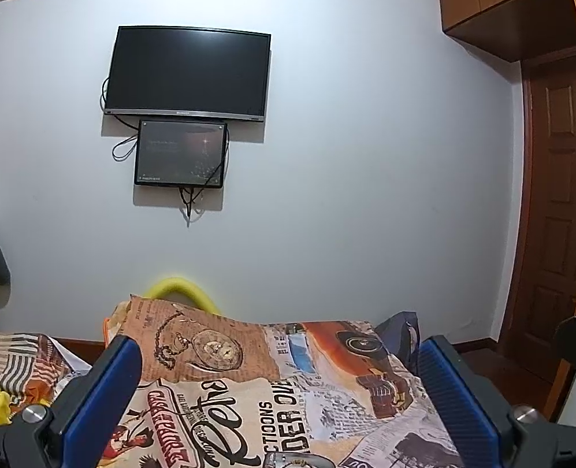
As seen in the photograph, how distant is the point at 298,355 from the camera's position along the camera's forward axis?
94.5 centimetres

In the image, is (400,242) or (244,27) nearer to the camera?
(244,27)

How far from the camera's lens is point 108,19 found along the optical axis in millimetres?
1345

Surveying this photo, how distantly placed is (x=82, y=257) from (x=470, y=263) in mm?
2196

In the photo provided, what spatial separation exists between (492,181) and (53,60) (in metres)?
2.603

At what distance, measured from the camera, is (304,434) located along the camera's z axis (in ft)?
1.662

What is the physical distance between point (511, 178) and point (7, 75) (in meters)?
3.057

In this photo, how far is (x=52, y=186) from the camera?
4.553 ft

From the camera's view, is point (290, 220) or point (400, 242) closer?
point (290, 220)

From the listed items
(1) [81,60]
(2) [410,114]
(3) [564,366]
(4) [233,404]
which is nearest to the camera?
(4) [233,404]

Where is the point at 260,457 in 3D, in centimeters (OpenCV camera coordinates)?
(-4.0, 33.3, 45.2)

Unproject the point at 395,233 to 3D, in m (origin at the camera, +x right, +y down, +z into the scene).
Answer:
(0.580, -0.006, 1.860)

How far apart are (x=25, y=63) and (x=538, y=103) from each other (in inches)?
117.81

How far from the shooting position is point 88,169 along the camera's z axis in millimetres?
1428

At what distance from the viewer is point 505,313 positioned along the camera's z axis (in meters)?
2.070

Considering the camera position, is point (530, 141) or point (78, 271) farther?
point (530, 141)

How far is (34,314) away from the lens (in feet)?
4.670

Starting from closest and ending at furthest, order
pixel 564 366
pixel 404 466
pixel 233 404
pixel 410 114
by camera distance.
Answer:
1. pixel 404 466
2. pixel 233 404
3. pixel 564 366
4. pixel 410 114

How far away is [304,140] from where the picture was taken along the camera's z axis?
166.8 centimetres

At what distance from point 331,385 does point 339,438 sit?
27.9cm

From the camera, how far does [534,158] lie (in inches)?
73.51

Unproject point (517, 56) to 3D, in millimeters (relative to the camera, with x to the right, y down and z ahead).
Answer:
(1552, -1205, 1805)

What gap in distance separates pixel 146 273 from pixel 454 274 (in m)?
1.753
